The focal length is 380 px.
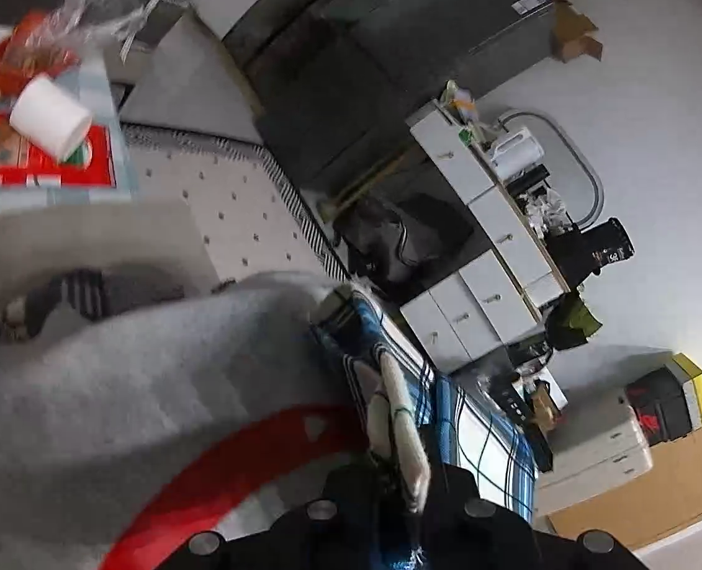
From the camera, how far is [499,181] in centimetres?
128.3

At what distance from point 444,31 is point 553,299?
3.733ft

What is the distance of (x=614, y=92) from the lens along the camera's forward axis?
1333 millimetres

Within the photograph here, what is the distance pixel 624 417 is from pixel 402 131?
1453mm

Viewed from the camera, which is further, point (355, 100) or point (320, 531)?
point (355, 100)

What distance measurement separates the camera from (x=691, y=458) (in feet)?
4.213

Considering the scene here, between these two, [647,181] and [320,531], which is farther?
[647,181]

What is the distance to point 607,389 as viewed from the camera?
148.2 cm

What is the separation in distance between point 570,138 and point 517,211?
62.1cm

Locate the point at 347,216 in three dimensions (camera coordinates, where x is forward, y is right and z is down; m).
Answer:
(1.664, -0.020, -0.300)

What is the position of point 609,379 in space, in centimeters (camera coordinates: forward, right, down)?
(150.7, 125.1, 42.6)

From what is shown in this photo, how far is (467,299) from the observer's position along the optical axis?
1.399 meters

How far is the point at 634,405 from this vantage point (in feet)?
4.055

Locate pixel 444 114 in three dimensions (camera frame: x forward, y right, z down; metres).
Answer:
(1.308, 0.327, -0.652)

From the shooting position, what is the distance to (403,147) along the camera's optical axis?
150.4 centimetres

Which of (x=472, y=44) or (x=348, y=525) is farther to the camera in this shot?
(x=472, y=44)

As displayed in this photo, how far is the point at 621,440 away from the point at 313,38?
2.121m

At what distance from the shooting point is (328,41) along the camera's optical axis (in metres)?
1.406

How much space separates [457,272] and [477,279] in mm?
79

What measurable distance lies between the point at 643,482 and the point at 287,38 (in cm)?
290.9

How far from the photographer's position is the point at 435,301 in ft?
4.774
